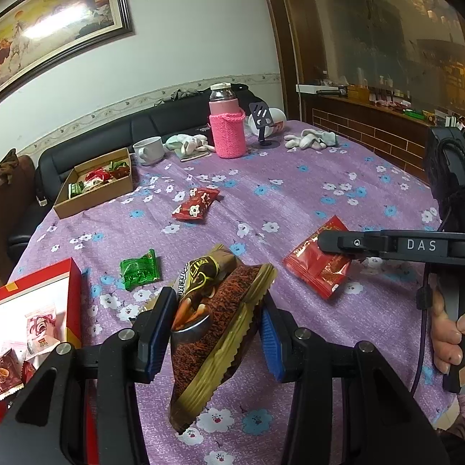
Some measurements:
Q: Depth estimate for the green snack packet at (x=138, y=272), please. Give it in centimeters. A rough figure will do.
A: 25 centimeters
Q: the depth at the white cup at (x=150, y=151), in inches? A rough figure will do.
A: 22 inches
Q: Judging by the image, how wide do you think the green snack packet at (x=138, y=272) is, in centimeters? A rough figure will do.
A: 3 centimeters
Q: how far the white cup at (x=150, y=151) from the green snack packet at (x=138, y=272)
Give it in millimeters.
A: 424 millimeters
